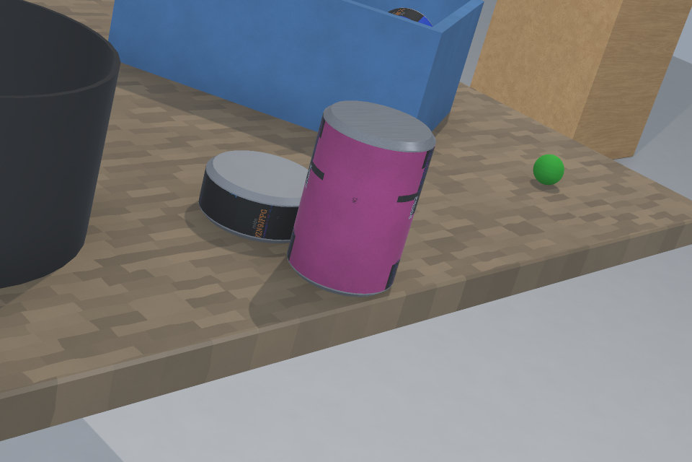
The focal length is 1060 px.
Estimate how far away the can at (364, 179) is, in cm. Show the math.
Actual span: about 12.6 cm
Edge pixels: (332, 292), (385, 106)
Apparent span = sqrt((385 - 332)^2 + (292 - 106)^2) = 193 px
Depth = focal length * actual span / apparent span = 1060 * 12.6 / 193 = 69.2 cm
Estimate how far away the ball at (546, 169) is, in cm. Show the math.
Actual span: about 2.7 cm
Edge pixels: (533, 169), (564, 169)
Apparent span = 564 - 533 = 31 px
Depth = focal length * actual span / apparent span = 1060 * 2.7 / 31 = 92.3 cm
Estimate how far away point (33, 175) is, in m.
0.567
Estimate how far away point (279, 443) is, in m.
1.736
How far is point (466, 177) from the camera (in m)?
0.946
